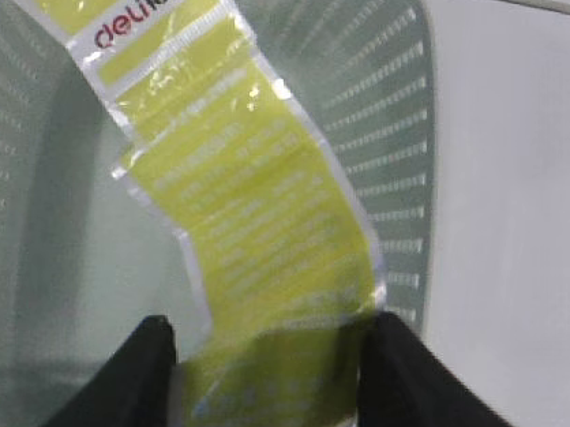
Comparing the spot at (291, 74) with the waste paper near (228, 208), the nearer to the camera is the waste paper near (228, 208).
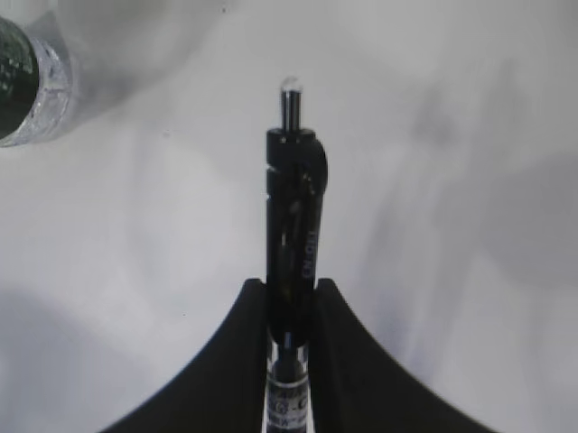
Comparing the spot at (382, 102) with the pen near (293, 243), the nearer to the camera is the pen near (293, 243).
